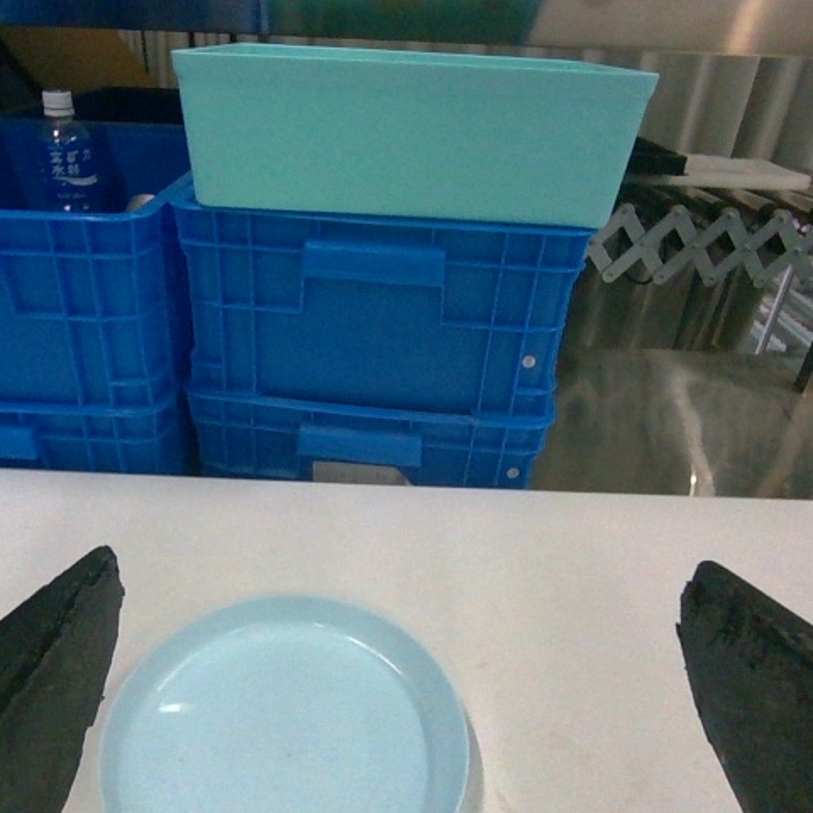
1. What is the remaining forward travel for the fingers to reach the teal bin?
1. 0.417 metres
2. 0.634 metres
1
2. The tray is the target. How far do I shift sideways and vertically to align?
1. 0.037 metres left; 0.255 metres up
2. 0.037 metres left; 0.255 metres down
3. 0.037 metres right; 0.255 metres down
4. 0.037 metres right; 0.255 metres up
2
3. With depth held fixed, what translation aligns the gripper with the teal bin?
1. 0.030 metres left; 0.008 metres up
2. 0.030 metres right; 0.008 metres up
2
4. In the direction the fingers point, how far is the tray ahead of the jaws?
1. 0.242 metres
2. 0.160 metres
2
